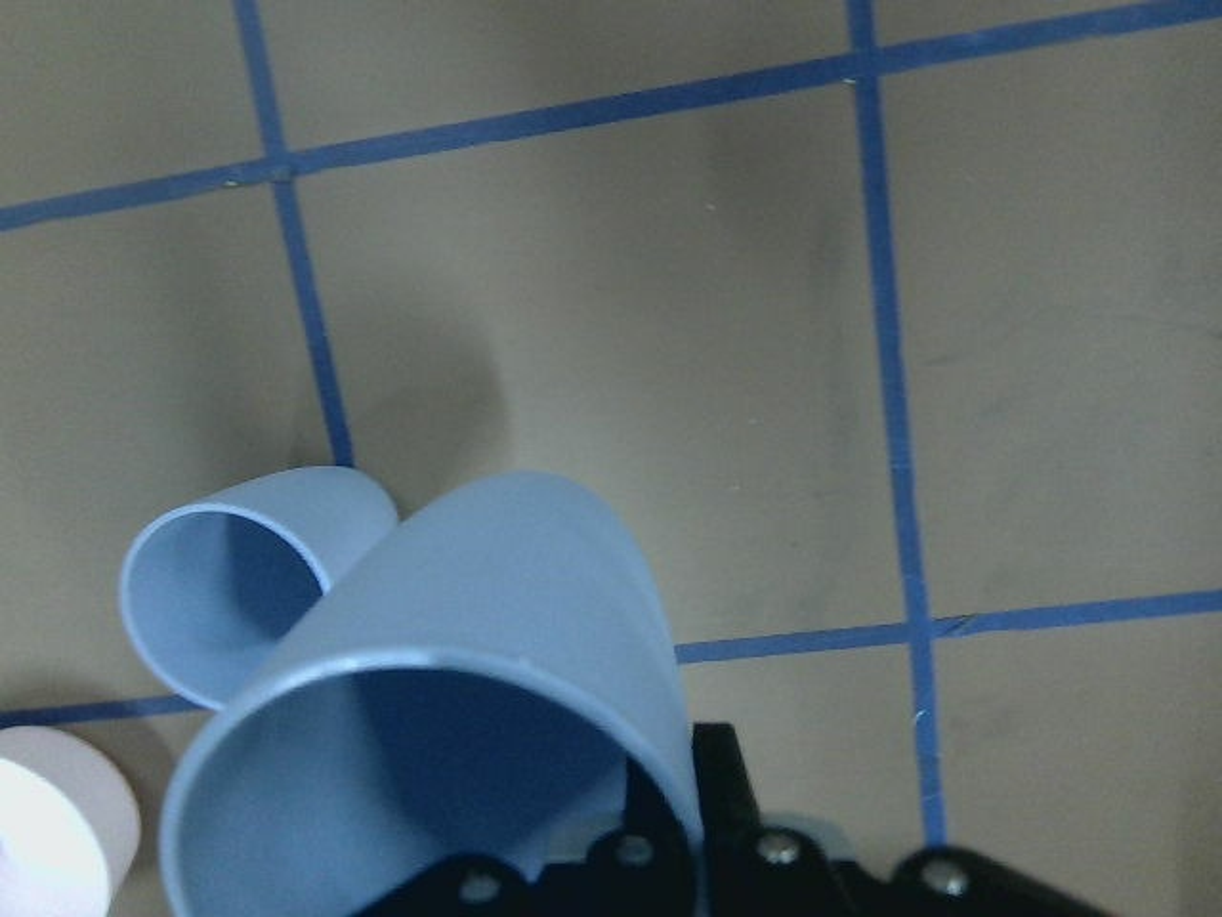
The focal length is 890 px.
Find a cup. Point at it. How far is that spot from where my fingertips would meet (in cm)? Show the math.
Where the fingertips would meet: pixel (680, 778), depth ≈ 16.0 cm
Cup: pixel (226, 572), depth ≈ 35.5 cm
Forward = object depth − fingertip depth = 35.5 − 16.0 = 19.5 cm
Right of the fingertips ≈ -16.7 cm
Down from the fingertips ≈ -1.2 cm
Straight-line distance = √(forward² + right² + down²) = √(19.5² + (-16.7)² + (-1.2)²) = 25.7 cm
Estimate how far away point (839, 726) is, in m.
0.409
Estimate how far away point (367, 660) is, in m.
0.124
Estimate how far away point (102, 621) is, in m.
0.433
